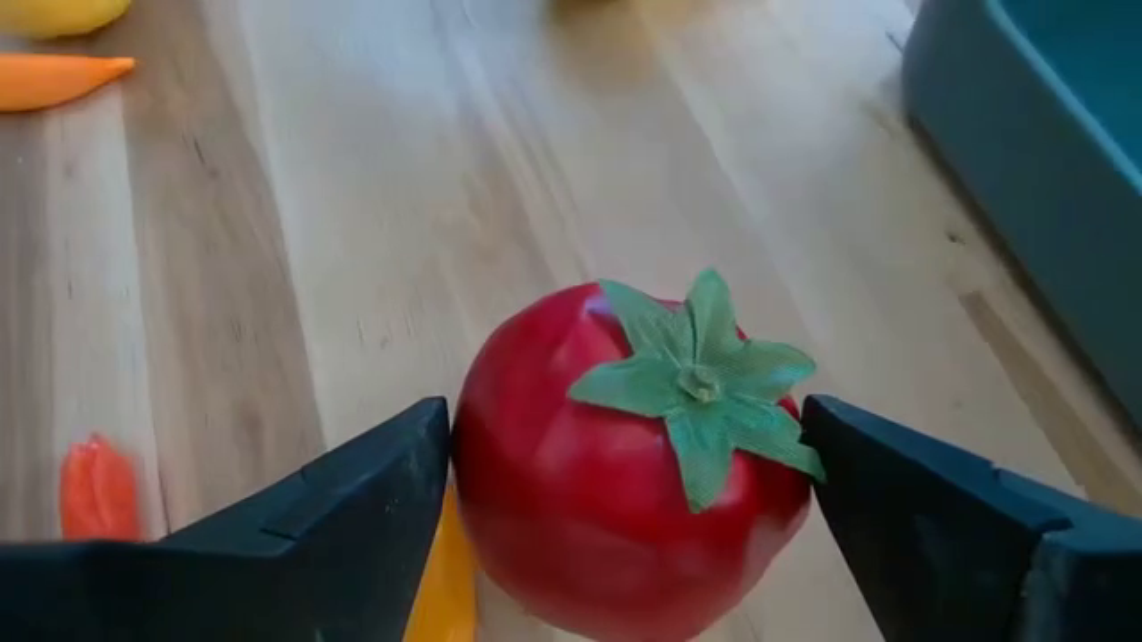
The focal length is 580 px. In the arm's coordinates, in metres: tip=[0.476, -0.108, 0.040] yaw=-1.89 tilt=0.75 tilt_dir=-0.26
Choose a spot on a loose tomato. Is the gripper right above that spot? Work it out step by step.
Loose tomato: pixel (625, 468)
Spot straight below the gripper: (636, 419)
Error right in the picture ≈ -0.003 m
Error up in the picture ≈ -0.011 m
Picture right, in the arm's axes = (cos(yaw), sin(yaw)) = (cos(-1.89), sin(-1.89)) = (-0.314, -0.949)
Picture up, in the arm's axes = (-sin(yaw), cos(yaw)) = (0.949, -0.314)
Move = error right · picture right + error up · picture up = -0.003 · (-0.314, -0.949) + (-0.011) · (0.949, -0.314) = (-0.009, 0.006) m
Goal = tip + move = (0.476, -0.108) + (-0.009, 0.006) = (0.467, -0.102) m
Distance to move = √((-0.009)² + 0.006²) = 0.011 m
Lined up (within 0.02 m)? 0.011 < 0.02, so yes
